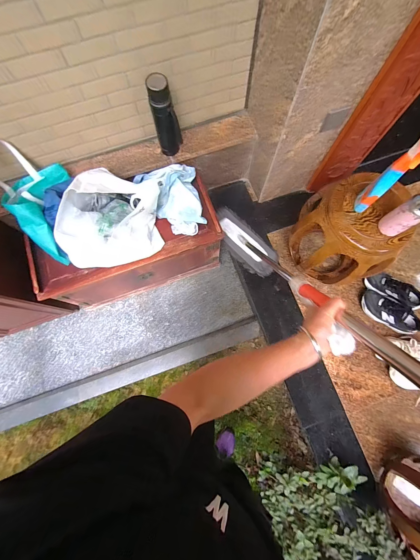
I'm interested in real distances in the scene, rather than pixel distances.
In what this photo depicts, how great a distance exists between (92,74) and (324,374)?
1448 millimetres

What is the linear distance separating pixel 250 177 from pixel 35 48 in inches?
38.55

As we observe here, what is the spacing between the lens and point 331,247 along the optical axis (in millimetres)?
863

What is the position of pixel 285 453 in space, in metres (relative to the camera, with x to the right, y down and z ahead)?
(0.376, 0.860, 1.213)

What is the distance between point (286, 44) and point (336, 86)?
19.8cm

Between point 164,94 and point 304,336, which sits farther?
point 164,94

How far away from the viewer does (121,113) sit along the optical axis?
36.46 inches

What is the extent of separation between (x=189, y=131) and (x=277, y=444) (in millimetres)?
1549

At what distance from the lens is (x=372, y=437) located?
3.587 ft

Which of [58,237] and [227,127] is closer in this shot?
[58,237]

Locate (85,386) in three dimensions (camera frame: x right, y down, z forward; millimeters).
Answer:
(-675, 579, 1327)

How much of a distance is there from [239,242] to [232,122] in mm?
523

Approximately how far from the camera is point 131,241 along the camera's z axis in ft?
2.988

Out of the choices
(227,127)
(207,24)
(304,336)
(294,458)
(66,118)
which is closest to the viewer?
(304,336)

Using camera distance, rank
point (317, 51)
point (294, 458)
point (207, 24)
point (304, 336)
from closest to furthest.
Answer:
point (304, 336) → point (317, 51) → point (207, 24) → point (294, 458)

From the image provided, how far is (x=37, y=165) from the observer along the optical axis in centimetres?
95.7

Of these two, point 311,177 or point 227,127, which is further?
point 311,177

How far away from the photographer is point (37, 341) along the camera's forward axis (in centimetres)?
140.4

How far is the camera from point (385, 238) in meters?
0.799

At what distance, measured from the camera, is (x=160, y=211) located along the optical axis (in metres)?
1.056

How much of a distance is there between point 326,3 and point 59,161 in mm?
986

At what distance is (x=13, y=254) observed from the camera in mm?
1304

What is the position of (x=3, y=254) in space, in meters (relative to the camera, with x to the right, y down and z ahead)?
(-1.050, -0.131, 1.247)
